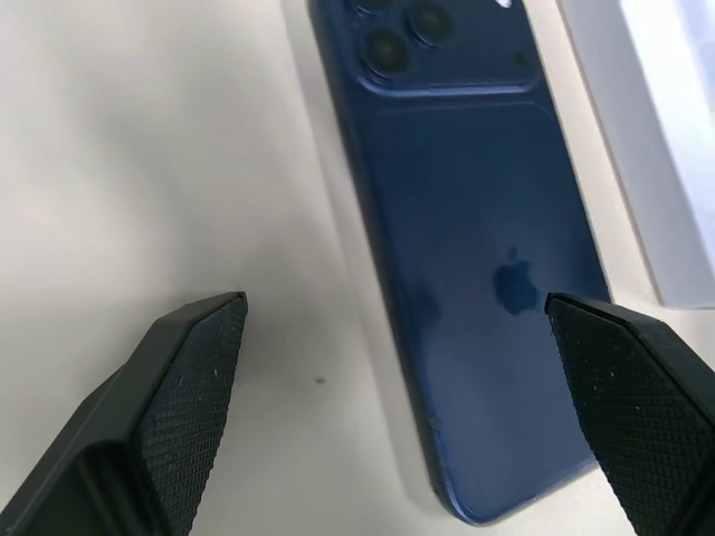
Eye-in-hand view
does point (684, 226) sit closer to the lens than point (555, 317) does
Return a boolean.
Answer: false
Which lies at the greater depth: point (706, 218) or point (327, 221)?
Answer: point (706, 218)
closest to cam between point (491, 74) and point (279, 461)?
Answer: point (279, 461)
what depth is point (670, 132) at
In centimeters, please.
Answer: 16.5 centimeters
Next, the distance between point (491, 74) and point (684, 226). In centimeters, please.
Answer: 8.8 centimeters
